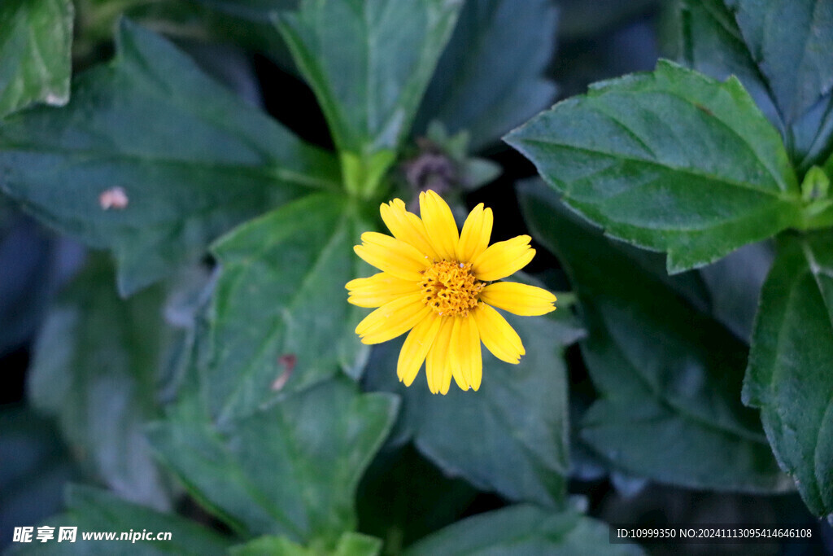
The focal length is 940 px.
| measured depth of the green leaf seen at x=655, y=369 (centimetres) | 13.5 |
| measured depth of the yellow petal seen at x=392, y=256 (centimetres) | 11.4 |
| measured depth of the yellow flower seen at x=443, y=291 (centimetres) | 11.6 |
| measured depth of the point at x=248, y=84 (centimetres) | 16.3 |
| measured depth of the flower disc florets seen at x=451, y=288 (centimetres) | 11.6 |
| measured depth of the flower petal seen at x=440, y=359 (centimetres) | 11.5 |
